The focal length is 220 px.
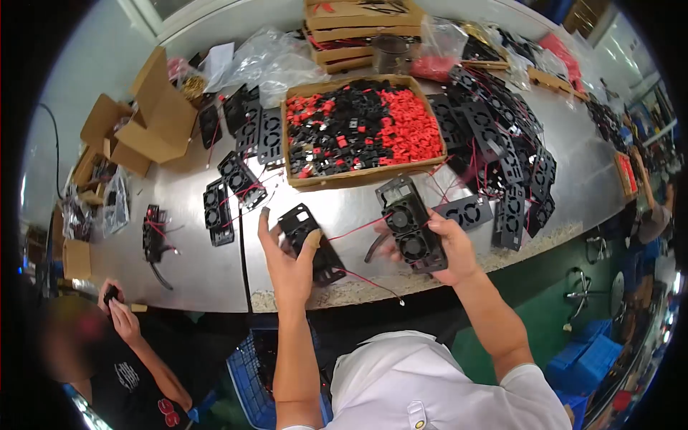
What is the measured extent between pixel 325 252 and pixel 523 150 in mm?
469

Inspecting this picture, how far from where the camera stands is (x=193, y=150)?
1.410ft

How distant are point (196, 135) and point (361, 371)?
0.682 meters

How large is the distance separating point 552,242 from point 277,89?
0.737 meters

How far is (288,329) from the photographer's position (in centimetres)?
28.7

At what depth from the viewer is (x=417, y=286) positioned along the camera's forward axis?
0.368 metres

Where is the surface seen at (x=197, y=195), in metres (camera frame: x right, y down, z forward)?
(-0.359, -0.055, 0.405)

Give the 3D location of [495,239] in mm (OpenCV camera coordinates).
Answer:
(294, 40, 391)

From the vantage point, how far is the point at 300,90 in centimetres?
43.6

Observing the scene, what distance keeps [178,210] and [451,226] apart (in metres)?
0.562

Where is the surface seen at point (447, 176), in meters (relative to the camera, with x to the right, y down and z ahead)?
(0.187, -0.087, 0.408)

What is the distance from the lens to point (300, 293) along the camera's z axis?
0.295 m

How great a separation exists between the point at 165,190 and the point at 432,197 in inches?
25.42

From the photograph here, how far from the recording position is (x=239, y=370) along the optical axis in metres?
0.740

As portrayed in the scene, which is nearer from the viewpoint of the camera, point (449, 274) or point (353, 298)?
point (449, 274)

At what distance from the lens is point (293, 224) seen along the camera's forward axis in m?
0.347

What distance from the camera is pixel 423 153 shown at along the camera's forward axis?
1.287 feet

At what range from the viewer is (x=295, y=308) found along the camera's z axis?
289mm

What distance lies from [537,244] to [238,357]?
1193 millimetres
